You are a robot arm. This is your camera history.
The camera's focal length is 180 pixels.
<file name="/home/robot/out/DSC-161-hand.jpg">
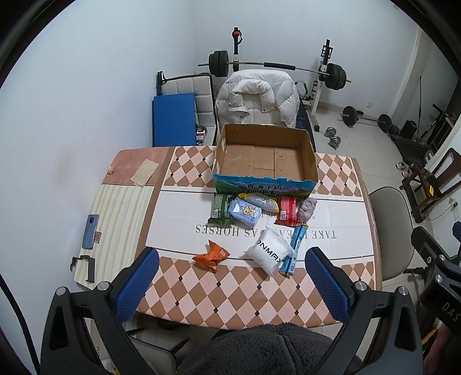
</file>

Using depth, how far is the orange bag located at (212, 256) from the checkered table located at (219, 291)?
about 10.8 centimeters
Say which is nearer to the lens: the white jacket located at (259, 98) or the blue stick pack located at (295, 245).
the blue stick pack
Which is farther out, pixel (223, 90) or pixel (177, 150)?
pixel (223, 90)
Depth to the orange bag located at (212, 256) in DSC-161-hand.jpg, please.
about 46.5 centimeters
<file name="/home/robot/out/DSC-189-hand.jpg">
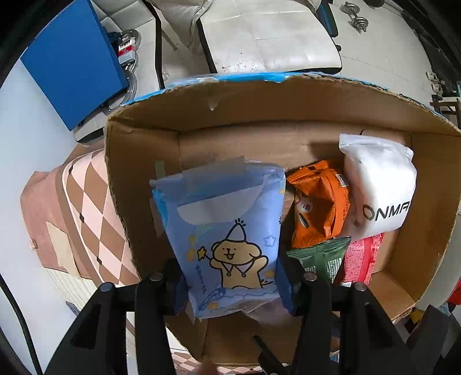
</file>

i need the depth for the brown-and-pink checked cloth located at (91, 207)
about 19.9 centimeters
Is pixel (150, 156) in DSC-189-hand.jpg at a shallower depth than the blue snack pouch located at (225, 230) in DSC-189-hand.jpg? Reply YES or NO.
NO
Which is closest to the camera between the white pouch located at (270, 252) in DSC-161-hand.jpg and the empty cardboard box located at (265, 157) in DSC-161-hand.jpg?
the white pouch
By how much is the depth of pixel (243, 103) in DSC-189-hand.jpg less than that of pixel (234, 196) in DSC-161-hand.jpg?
48.2 centimeters
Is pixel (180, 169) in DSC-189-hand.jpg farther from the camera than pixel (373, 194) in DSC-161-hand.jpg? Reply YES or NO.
NO
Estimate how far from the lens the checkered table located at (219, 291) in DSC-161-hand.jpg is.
about 44.8 centimeters
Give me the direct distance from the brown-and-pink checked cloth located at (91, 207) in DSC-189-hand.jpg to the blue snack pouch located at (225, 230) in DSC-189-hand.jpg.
about 23.2 centimeters
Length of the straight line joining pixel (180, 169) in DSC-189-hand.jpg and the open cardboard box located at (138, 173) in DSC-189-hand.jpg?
about 7.2 centimeters
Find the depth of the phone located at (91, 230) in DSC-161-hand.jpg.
about 54.0 centimeters
